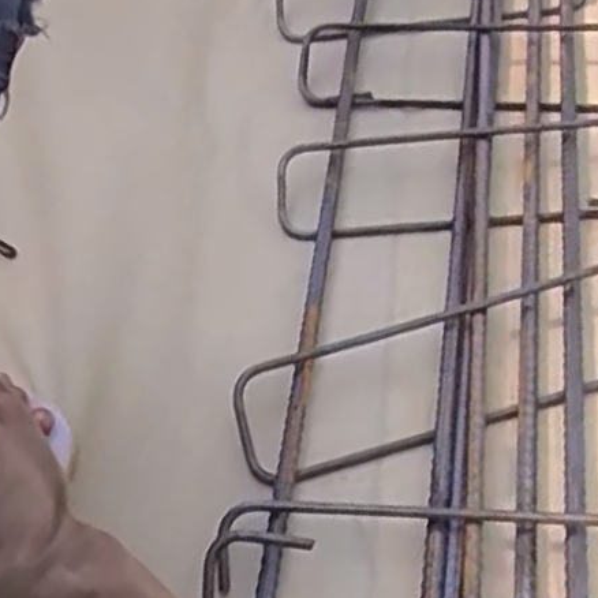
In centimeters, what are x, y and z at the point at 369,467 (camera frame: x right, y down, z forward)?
(4.6, 10.9, 61.3)

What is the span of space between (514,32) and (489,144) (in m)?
0.174

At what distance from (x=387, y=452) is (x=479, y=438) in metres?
0.061

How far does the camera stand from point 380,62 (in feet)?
2.874

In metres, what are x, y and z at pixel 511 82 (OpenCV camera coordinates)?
(0.198, -0.201, 0.848)

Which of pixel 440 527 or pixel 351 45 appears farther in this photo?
pixel 351 45

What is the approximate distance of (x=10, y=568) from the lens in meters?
0.314

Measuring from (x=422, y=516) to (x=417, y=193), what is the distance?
0.293 meters

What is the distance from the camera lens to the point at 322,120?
0.825 m

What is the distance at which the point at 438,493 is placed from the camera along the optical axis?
1.861ft

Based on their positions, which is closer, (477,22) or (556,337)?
(556,337)

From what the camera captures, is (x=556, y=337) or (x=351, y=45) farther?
(x=351, y=45)

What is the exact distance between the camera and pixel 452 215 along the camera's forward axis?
0.733 meters

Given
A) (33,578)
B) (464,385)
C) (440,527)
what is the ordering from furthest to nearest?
(464,385) → (440,527) → (33,578)

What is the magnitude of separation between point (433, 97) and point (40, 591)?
0.634m

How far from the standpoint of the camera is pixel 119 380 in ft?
2.327

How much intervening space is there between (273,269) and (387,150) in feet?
0.483

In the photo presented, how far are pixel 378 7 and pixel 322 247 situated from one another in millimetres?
320

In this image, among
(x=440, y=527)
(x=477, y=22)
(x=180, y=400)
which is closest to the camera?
(x=440, y=527)

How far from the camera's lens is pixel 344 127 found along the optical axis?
829 millimetres

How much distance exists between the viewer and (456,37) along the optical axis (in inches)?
34.42

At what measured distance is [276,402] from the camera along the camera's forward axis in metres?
0.669

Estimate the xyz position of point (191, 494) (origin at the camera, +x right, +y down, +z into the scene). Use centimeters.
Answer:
(-7.4, 13.6, 66.4)
